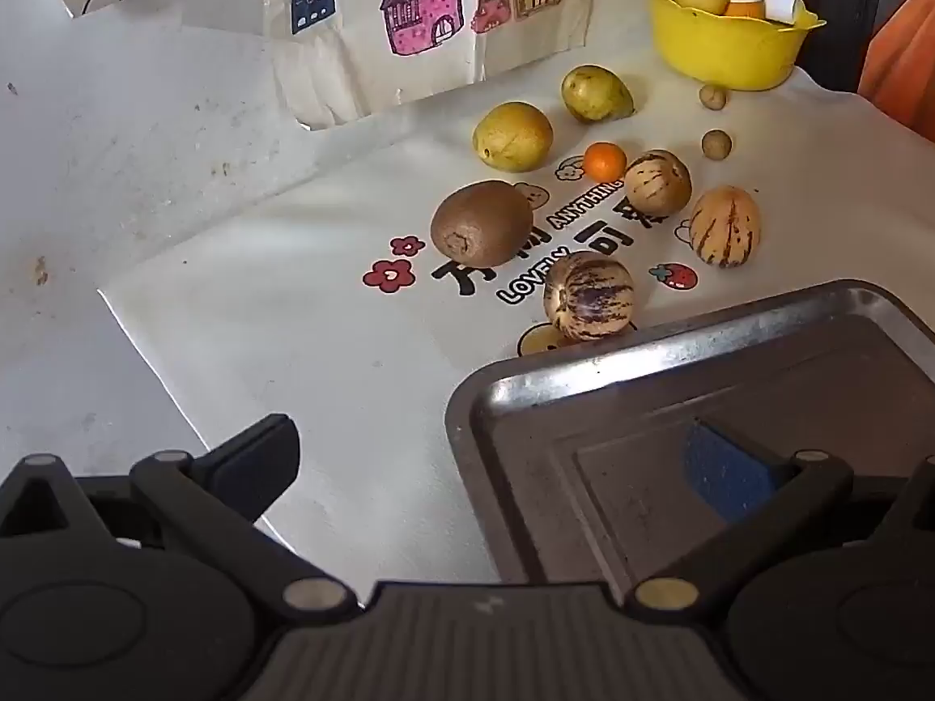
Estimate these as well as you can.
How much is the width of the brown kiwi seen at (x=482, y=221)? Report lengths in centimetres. About 6.1 centimetres, judging by the image.
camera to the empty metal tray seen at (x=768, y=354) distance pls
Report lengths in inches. About 12.5 inches.
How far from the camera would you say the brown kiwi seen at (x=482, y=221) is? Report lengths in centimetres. The brown kiwi seen at (x=482, y=221) sits about 34.9 centimetres away.
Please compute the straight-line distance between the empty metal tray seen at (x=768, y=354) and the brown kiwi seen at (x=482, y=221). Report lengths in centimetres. My estimate is 18.4 centimetres.
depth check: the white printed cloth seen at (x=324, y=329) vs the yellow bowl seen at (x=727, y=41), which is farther The yellow bowl is the farther one.
